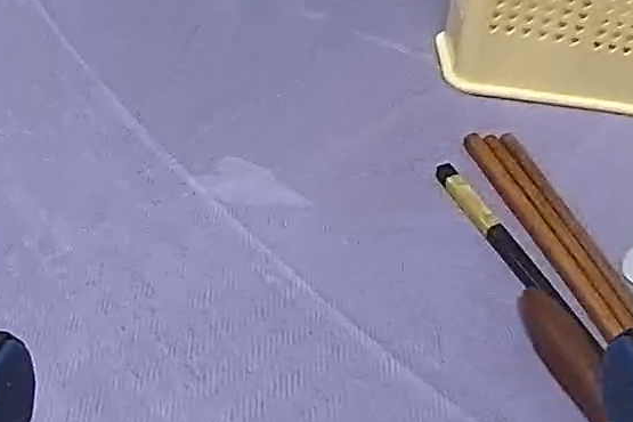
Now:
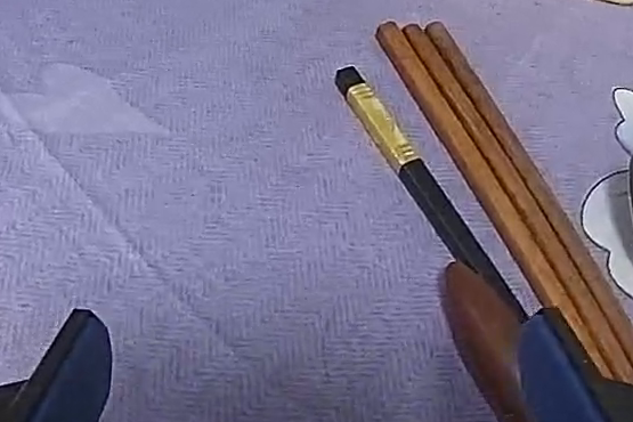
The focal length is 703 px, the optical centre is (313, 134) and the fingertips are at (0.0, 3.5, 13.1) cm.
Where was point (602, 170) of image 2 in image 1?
out of view
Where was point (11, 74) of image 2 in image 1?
[191, 162]
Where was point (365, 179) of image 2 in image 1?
[461, 239]
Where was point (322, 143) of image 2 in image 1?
[428, 215]
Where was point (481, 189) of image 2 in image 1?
[547, 247]
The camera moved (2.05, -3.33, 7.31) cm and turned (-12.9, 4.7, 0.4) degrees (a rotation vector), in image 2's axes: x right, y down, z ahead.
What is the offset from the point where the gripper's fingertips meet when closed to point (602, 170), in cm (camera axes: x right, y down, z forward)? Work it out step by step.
Same point in image 1: out of view, so can't triangulate
Depth: about 21.7 cm
Right of the camera: about 9.5 cm
Down from the camera: about 1.2 cm
From the fingertips = (right, down, depth) - fingertips = (9.5, 1.2, 21.7) - (0.0, 3.5, 13.1) = (9.5, -2.3, 8.6) cm
Between the fingers? no
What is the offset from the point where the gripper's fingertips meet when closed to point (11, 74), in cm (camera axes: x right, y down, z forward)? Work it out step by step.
Same point in image 1: (191, 162)
Lens distortion: too large to triangulate
Depth: about 20.1 cm
Right of the camera: about -9.3 cm
Down from the camera: about -1.8 cm
From the fingertips = (right, down, depth) - fingertips = (-9.3, -1.8, 20.1) - (0.0, 3.5, 13.1) = (-9.3, -5.3, 7.0) cm
Between the fingers? no
